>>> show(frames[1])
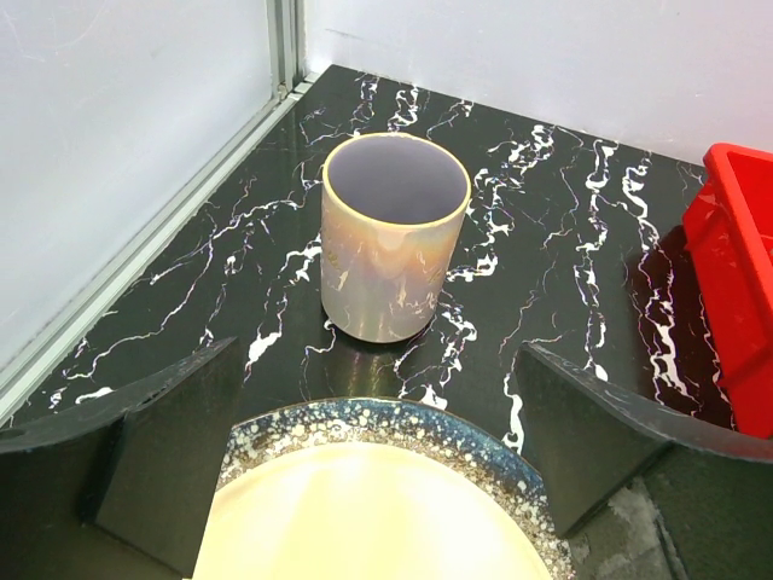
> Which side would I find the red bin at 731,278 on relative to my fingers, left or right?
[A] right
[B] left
A
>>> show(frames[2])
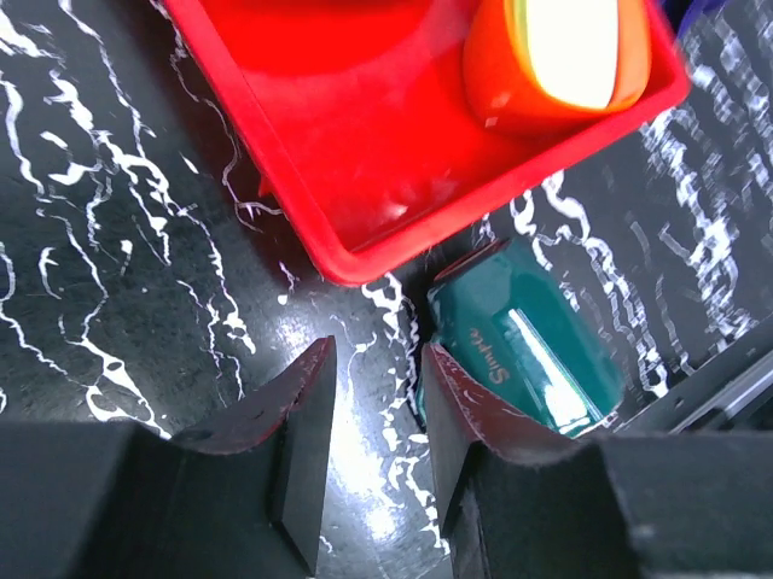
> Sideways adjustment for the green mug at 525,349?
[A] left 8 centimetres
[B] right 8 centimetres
B
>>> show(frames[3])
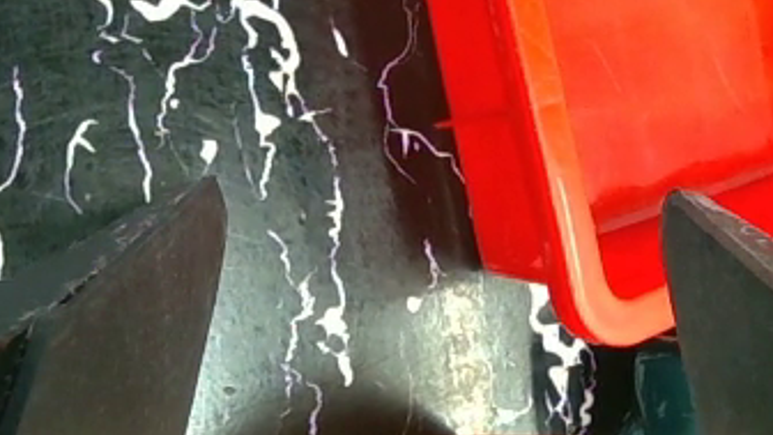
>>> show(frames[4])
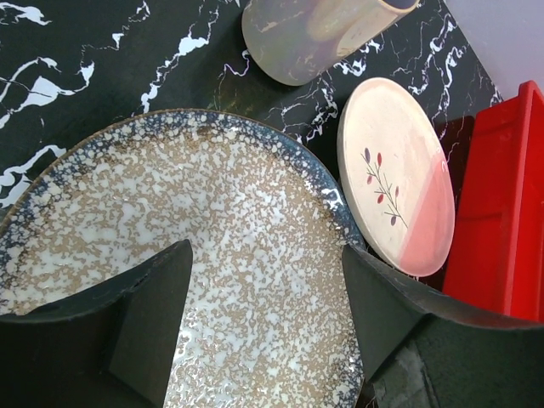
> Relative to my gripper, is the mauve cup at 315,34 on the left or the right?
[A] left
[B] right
B
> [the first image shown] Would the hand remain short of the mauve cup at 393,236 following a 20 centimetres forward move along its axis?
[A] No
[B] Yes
A
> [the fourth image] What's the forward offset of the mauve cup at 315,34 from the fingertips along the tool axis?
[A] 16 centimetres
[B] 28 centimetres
A
